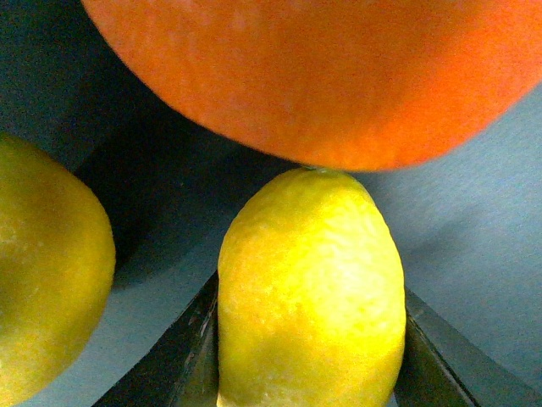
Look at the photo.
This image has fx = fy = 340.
i need the depth for the lemon @ 312,270 roughly 2.6 inches
i need the depth for the point at 235,369 roughly 2.9 inches
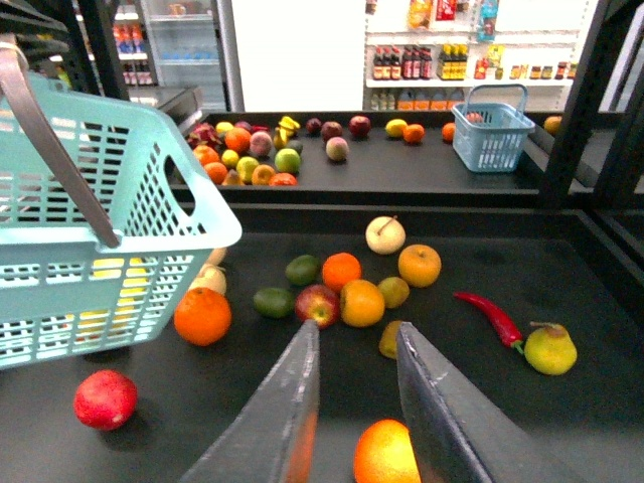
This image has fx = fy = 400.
i need the depth for the orange @ 387,458 roughly 17.9 inches
i need the depth for the blushed fruit @ 317,304 roughly 28.0 inches
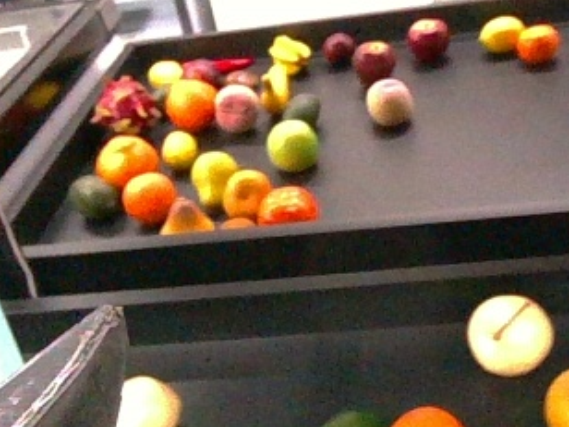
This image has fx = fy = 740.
i need the depth for the point at 45,132 roughly 59.6 inches
i need the depth for the cream stemmed fruit @ 510,335 roughly 31.5 inches
